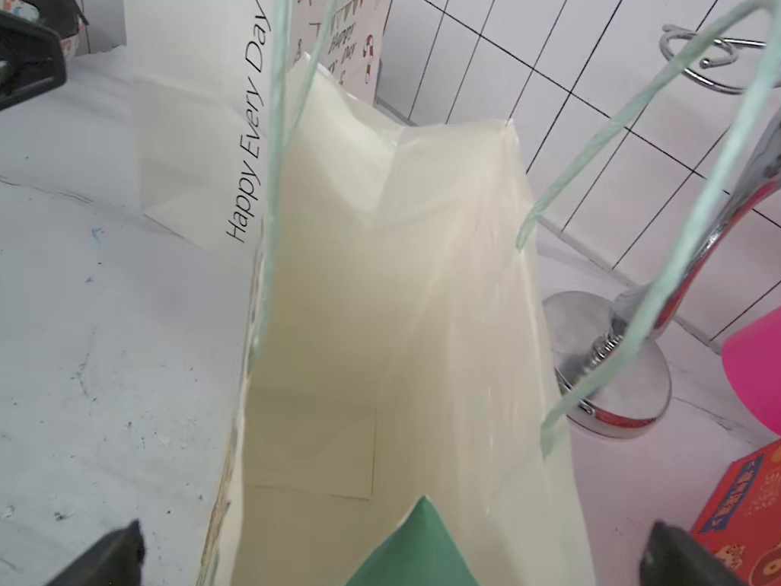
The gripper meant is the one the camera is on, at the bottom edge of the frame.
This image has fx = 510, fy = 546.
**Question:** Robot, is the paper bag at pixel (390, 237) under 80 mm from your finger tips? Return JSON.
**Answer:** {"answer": false}

